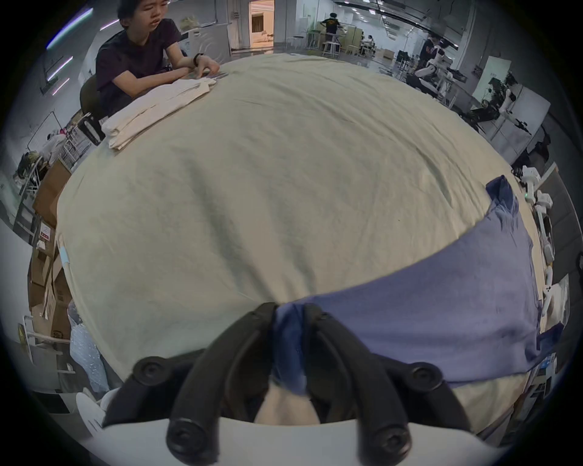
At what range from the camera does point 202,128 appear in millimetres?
190

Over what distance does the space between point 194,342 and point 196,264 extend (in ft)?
0.192

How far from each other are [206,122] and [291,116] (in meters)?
0.125

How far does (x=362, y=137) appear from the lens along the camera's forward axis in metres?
0.189

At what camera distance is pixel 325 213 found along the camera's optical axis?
0.137 meters

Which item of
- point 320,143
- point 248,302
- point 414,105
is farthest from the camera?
point 414,105

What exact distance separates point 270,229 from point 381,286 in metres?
0.097

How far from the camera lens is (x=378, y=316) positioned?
115mm

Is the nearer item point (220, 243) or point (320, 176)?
point (220, 243)

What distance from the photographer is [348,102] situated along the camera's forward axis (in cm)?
24.0

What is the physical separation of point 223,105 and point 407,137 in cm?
30.5

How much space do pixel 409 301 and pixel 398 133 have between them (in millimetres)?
242

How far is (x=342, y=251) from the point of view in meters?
0.125

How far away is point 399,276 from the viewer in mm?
119

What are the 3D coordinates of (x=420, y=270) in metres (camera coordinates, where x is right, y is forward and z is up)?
(0.113, 0.122, -0.032)

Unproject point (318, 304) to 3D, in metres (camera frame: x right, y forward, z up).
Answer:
(0.018, 0.110, -0.049)

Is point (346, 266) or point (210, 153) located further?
point (210, 153)

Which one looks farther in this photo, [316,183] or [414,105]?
[414,105]

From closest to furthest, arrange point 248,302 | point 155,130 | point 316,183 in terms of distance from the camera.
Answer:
point 248,302, point 316,183, point 155,130

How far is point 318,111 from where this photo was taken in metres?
0.213

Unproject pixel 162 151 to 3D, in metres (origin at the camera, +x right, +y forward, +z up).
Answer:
(-0.176, 0.172, 0.112)

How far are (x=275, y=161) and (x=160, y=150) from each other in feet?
0.559

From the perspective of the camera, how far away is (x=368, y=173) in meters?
0.160
